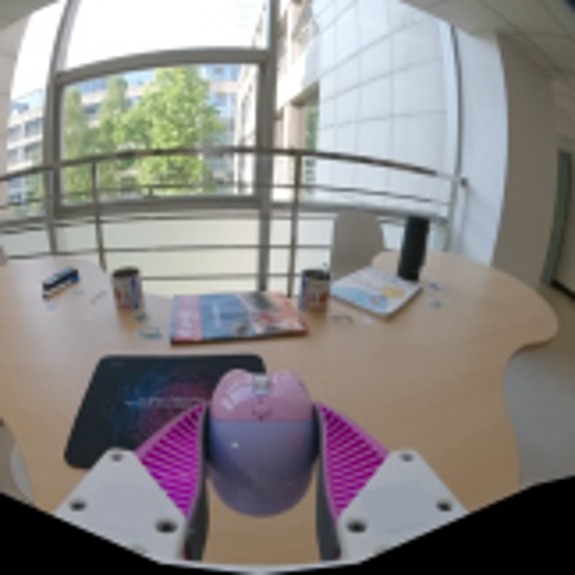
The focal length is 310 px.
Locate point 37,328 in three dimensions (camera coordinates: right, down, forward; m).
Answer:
(-0.568, 0.092, 0.533)

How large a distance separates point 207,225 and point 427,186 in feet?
5.677

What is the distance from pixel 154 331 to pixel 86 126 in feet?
6.063

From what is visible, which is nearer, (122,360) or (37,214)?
(122,360)

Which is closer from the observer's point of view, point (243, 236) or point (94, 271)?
point (94, 271)

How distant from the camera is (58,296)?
683mm

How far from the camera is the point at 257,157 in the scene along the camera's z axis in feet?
6.109

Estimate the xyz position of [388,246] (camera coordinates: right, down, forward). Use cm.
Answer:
(82.2, -33.0, 241.2)

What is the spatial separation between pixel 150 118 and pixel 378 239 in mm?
1607

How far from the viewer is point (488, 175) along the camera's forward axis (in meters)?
1.835

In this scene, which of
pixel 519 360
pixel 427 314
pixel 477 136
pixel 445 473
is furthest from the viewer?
pixel 477 136

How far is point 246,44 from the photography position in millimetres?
1546

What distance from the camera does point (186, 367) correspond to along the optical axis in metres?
0.499

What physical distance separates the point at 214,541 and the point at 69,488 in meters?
0.189

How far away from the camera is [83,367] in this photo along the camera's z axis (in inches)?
17.84

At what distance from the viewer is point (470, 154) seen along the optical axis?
199.2 centimetres

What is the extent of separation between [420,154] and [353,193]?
1.035 m

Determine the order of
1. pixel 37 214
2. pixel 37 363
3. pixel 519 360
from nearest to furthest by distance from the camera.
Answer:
pixel 37 363, pixel 519 360, pixel 37 214

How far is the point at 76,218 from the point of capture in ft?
5.712

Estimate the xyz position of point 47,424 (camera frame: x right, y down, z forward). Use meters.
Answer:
(-0.348, 0.202, 0.319)

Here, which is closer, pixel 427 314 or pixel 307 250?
pixel 427 314

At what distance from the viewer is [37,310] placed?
60.3 centimetres

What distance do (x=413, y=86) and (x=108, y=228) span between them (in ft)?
9.700
